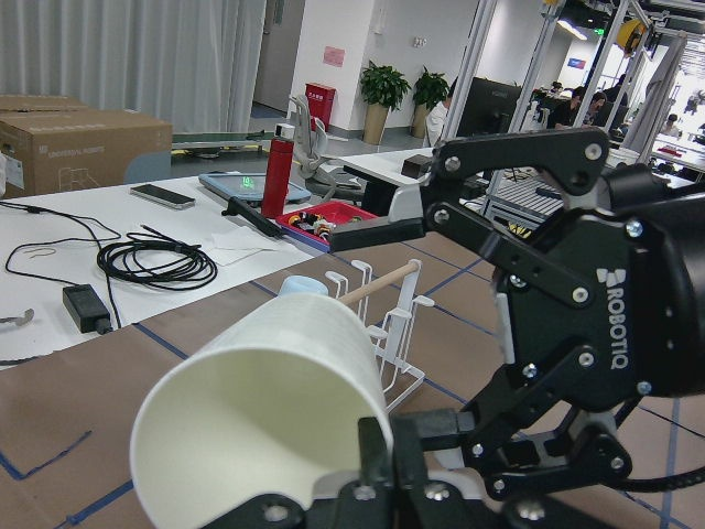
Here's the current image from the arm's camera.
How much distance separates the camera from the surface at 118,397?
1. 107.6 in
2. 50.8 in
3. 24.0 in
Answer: 3
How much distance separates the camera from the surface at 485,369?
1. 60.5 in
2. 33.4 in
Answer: 2
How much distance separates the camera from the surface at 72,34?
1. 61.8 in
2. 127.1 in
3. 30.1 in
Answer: 2
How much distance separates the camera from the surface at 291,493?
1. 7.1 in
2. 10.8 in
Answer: 1
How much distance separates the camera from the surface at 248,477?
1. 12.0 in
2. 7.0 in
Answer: 2
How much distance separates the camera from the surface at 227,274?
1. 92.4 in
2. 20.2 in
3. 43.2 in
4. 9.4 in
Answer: 3
